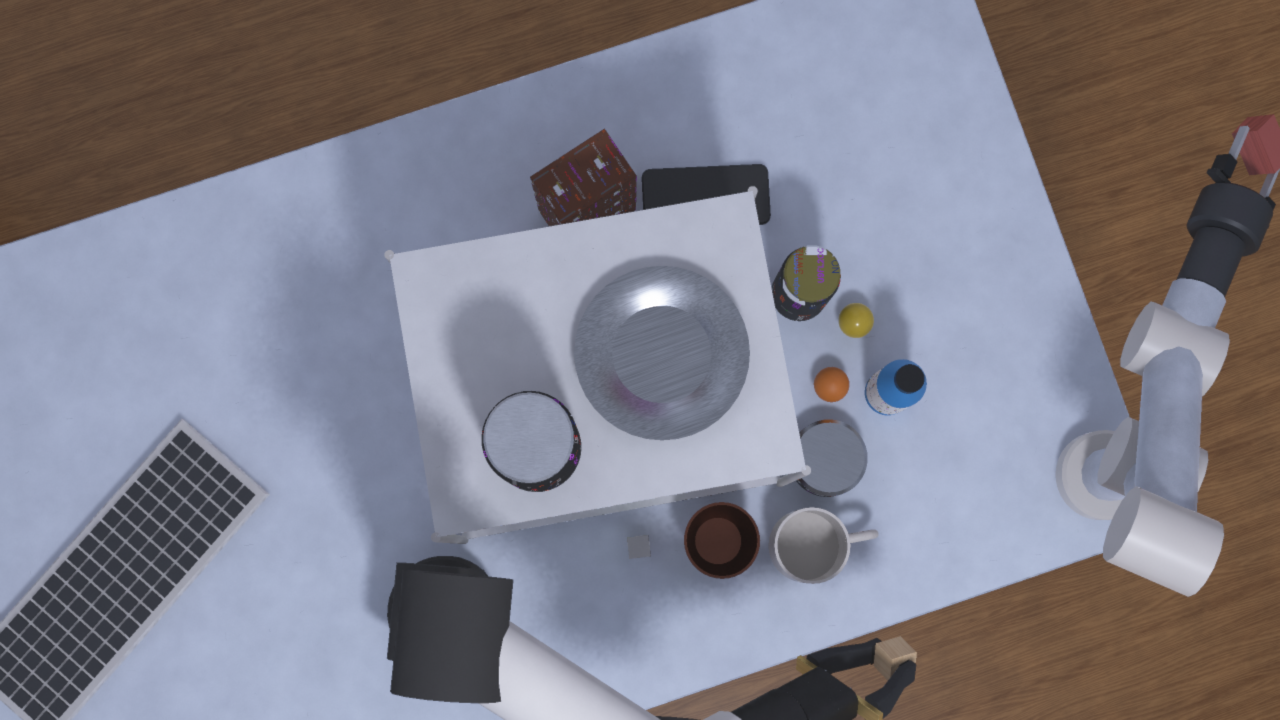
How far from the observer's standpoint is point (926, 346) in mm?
1869

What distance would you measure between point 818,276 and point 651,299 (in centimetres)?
23.0

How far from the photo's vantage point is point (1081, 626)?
276.6 cm

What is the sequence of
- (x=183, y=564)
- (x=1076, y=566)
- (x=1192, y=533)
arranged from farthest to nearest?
1. (x=1076, y=566)
2. (x=183, y=564)
3. (x=1192, y=533)

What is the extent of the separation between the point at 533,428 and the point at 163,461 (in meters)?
0.59

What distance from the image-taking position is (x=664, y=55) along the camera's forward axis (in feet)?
6.26

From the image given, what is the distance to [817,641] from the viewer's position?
6.003 feet

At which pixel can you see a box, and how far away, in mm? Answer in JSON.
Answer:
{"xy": [586, 183], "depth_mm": 1712}

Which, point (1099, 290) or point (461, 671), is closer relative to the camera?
point (461, 671)

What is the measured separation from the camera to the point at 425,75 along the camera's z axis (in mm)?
2870

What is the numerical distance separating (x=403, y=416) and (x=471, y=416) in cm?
29.4

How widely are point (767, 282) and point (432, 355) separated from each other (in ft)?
1.09

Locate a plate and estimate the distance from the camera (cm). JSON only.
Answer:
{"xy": [662, 353], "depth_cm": 158.6}

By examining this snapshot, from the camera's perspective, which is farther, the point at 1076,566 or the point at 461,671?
the point at 1076,566

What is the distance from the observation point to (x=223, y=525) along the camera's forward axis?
5.981 feet

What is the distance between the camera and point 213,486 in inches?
71.97

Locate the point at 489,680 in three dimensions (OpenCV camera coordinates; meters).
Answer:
(-0.122, 0.261, 1.339)

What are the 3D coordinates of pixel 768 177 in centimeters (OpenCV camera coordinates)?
(14.7, -20.9, 188.4)

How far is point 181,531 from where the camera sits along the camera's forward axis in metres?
1.82
